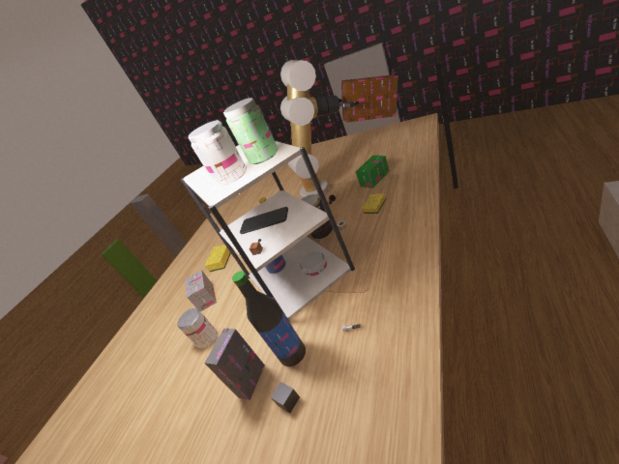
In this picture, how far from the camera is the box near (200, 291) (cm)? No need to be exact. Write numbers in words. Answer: One hundred thirteen centimetres.
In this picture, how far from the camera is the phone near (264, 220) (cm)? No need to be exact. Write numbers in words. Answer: One hundred two centimetres.
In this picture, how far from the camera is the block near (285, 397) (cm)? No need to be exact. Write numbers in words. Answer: Seventy-five centimetres.
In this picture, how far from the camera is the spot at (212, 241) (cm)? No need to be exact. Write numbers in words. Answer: One hundred fifty-three centimetres.
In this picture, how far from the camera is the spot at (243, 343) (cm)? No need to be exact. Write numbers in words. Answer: Eighty-two centimetres.
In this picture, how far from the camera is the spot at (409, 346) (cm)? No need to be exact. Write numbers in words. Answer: Seventy-eight centimetres.
